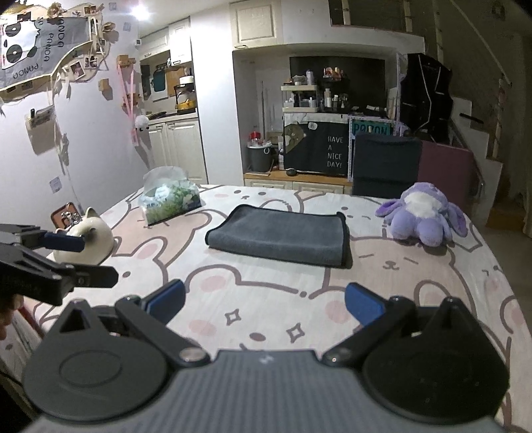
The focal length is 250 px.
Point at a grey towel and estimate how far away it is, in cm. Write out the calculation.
Location: (268, 233)
Endpoints: (211, 229), (348, 240)
Size in pixels = √((348 - 211)² + (240 - 229)²) = 137 px
Actual size ≈ 30.8 cm
Distance = focal length · actual size / size in pixels = 250 · 30.8 / 137 = 56.2 cm
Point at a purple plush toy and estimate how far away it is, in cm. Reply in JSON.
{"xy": [424, 214], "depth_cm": 48.3}
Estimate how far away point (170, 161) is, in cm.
268.9
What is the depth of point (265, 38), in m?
1.669
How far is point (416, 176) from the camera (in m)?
1.174
